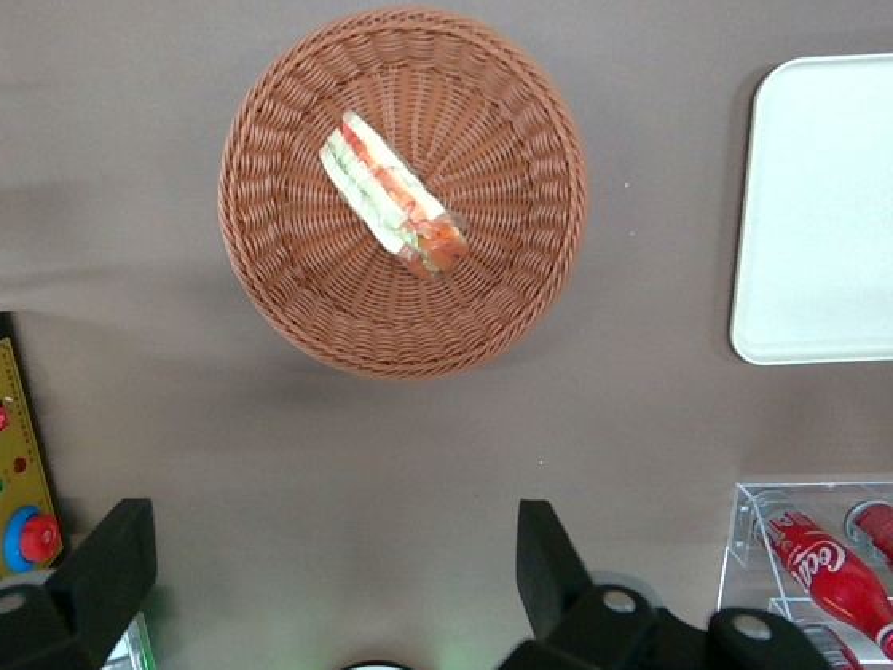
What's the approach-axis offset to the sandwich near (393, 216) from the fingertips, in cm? About 28.2 centimeters along the axis.
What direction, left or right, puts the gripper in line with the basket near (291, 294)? Should be left.
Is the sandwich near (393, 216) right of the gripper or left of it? Going by the photo, right.
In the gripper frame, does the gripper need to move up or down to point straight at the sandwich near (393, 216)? Move up.
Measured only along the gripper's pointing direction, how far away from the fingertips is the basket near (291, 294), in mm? Approximately 384 millimeters.
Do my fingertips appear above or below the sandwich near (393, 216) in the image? The fingertips appear below the sandwich near (393, 216) in the image.
